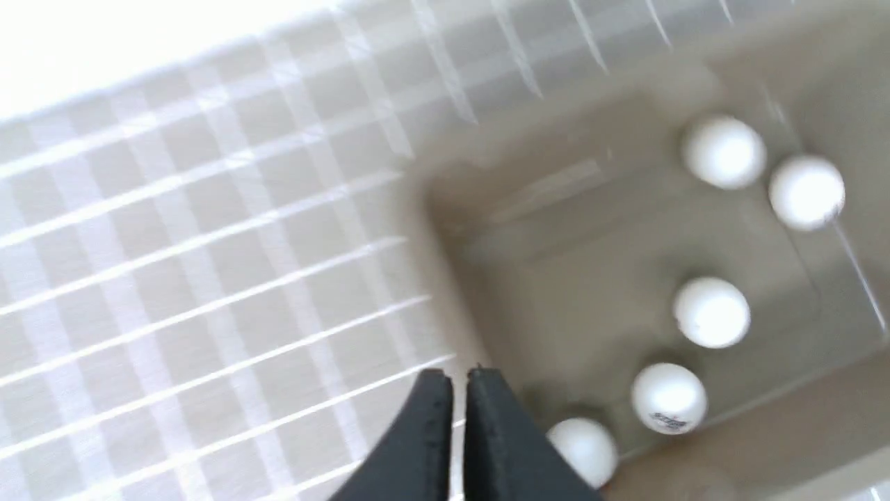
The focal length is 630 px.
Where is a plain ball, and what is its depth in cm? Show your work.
Location: (724, 150)
Endpoints: (709, 183), (740, 121)
Span in the image = √((740 − 709)² + (183 − 121)²) = 69 px
Real span ≈ 4.0 cm
Depth = focal length × real span / span in the image = 630 × 4.0 / 69 = 36.5 cm
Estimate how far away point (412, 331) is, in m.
0.389
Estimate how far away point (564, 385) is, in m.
0.386
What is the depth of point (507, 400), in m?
0.101
